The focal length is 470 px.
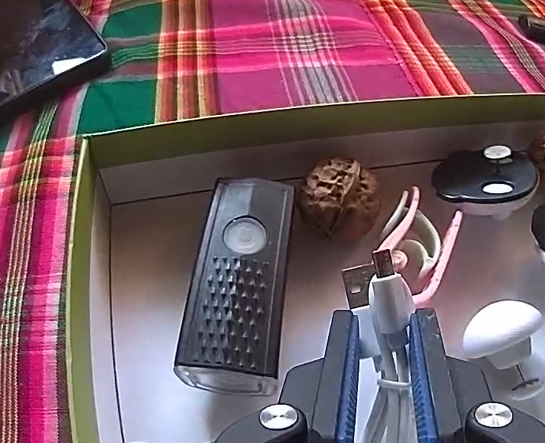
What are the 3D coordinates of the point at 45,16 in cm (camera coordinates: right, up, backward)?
(-14.7, 12.1, -25.0)

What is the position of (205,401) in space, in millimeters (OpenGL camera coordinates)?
(-22, -52, -132)

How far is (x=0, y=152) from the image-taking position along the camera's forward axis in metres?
0.194

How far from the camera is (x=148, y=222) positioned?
171mm

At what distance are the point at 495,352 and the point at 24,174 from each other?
0.632 feet

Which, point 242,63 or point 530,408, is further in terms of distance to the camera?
point 242,63

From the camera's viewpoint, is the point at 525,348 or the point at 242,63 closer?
the point at 525,348

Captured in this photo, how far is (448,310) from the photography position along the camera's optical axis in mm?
150

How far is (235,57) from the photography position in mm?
234

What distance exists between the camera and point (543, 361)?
0.136m

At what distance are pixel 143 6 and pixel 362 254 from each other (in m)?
0.214

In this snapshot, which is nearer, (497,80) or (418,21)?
(497,80)

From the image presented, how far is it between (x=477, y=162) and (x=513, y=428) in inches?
4.80

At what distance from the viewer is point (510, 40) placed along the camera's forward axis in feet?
0.854

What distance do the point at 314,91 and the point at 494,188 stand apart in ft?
0.331

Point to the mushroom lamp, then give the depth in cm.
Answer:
(503, 332), 12.1 cm

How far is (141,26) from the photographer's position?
0.254 meters

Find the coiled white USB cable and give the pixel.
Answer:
[386,374]

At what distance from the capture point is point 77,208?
132 millimetres
